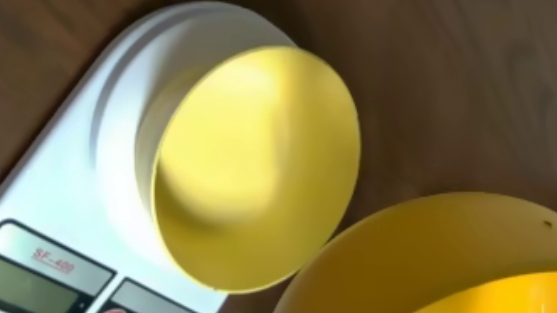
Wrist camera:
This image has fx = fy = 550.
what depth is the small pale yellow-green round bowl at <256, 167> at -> Estimated at 30.7 centimetres.
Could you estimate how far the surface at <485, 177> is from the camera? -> Depth: 55.7 centimetres.
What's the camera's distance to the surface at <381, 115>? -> Roughly 42.6 centimetres from the viewpoint.
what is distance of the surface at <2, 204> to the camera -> Its depth is about 24.4 centimetres.
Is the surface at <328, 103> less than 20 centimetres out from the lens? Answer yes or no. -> no
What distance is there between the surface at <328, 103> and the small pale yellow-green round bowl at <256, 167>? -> 5.6 centimetres
